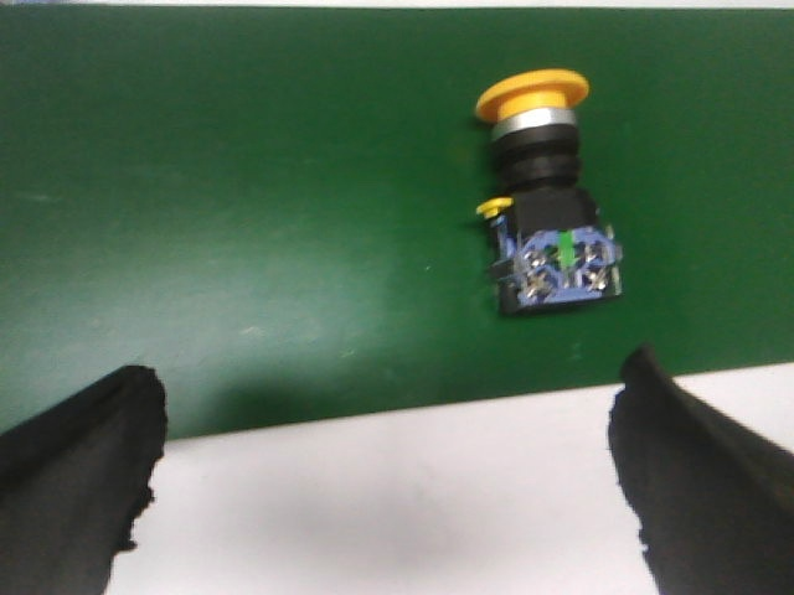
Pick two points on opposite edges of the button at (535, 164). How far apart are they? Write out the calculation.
True size: about 8.2 cm
Edge pixels: (518, 74), (563, 305)
Apparent size = sqrt((563 - 518)^2 + (305 - 74)^2) = 235 px
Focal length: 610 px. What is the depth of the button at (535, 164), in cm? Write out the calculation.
Depth = focal length * true size / apparent size = 610 * 8.2 / 235 = 21.3 cm
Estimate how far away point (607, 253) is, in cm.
21.5
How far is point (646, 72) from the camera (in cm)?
25.6
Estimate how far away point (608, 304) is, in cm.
23.2
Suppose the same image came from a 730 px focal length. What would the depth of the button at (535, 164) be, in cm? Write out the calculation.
Depth = focal length * true size / apparent size = 730 * 8.2 / 235 = 25.5 cm
